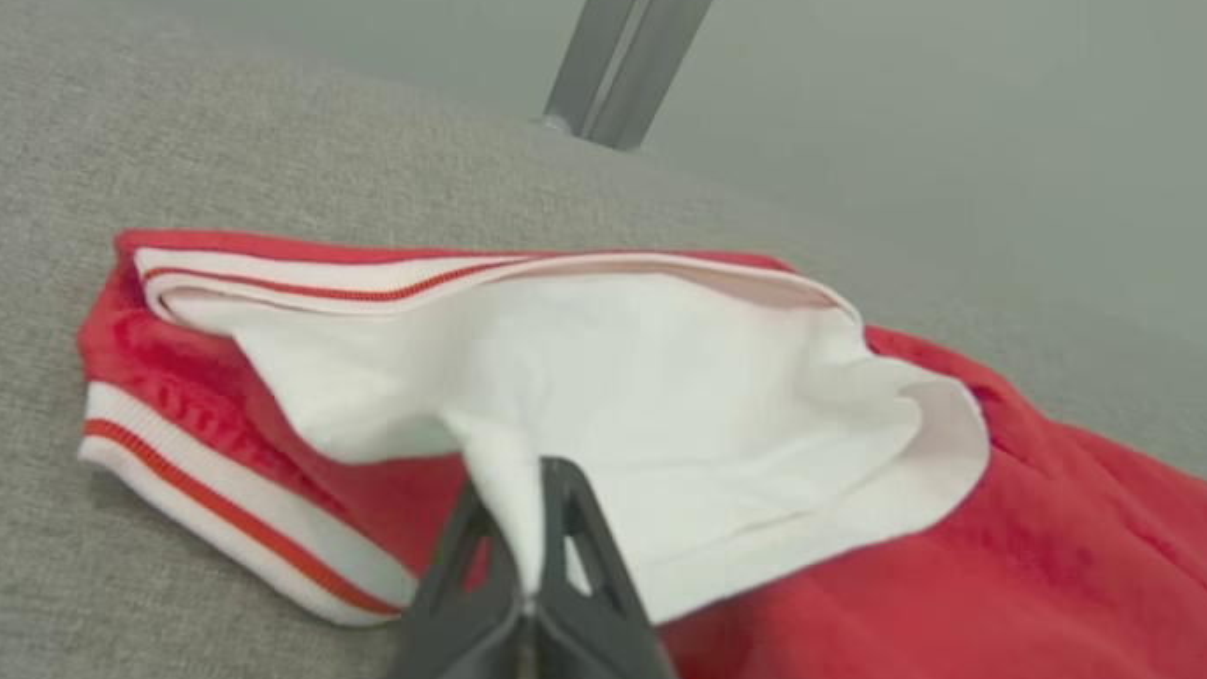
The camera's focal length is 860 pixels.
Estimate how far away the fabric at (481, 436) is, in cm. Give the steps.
Actual span ~ 15.6 cm
Opposite edges: (88, 420), (986, 458)
Apparent span = sqrt((986 - 88)**2 + (458 - 420)**2) = 899 px
Distance = focal length * actual span / apparent span = 860 * 15.6 / 899 = 14.9 cm
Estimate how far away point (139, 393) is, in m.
0.151
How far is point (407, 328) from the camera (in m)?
0.163
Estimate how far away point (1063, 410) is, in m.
0.287
